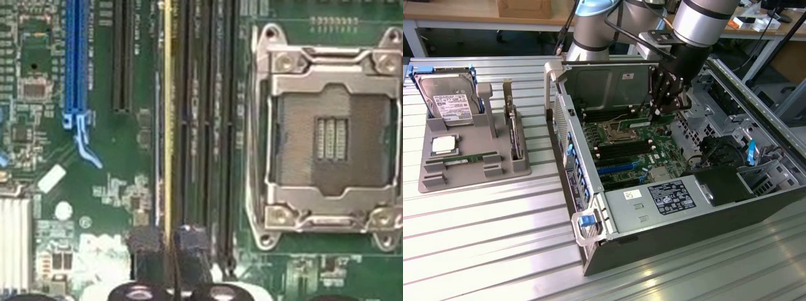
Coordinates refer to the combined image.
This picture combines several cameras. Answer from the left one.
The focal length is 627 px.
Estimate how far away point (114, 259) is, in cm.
28.6
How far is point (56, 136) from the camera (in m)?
0.28
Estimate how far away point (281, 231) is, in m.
0.28
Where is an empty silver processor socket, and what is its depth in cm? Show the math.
Pixel: (333, 133)
Opposite edges: (328, 231), (332, 46)
Size in the image = √((332 − 328)² + (231 − 46)²) = 185 px
True size ≈ 8.4 cm
Distance = focal length × true size ÷ size in the image = 627 × 8.4 ÷ 185 = 28.5 cm
